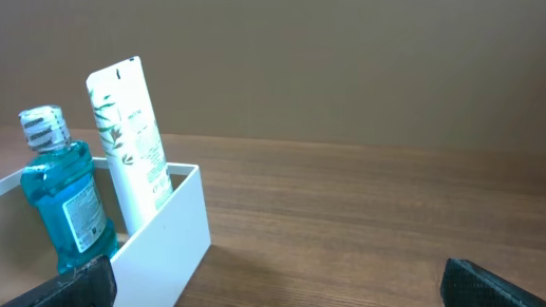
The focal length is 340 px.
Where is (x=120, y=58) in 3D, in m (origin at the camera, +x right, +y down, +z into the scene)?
(-0.289, -0.181, 0.660)

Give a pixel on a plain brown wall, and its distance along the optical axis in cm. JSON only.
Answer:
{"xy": [376, 44], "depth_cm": 53.3}

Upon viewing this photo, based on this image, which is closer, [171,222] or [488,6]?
[171,222]

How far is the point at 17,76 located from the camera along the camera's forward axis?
0.744 metres

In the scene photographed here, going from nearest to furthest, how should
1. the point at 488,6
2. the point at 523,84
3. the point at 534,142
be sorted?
the point at 488,6, the point at 523,84, the point at 534,142

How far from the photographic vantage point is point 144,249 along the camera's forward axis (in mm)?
262

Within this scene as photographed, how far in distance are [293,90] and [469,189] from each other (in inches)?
12.58

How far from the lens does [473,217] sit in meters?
0.411

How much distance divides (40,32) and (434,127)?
0.761m

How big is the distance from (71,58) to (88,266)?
733 mm

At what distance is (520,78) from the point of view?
501 mm

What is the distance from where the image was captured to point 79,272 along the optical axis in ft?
0.267

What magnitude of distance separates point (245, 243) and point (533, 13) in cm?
50.4

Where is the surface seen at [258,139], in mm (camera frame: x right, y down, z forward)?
(-27, -26, 659)

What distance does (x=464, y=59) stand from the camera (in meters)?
0.510

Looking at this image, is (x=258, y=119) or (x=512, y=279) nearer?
(x=512, y=279)

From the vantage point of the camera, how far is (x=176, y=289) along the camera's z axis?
32.1 cm

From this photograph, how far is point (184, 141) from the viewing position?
66.8 cm
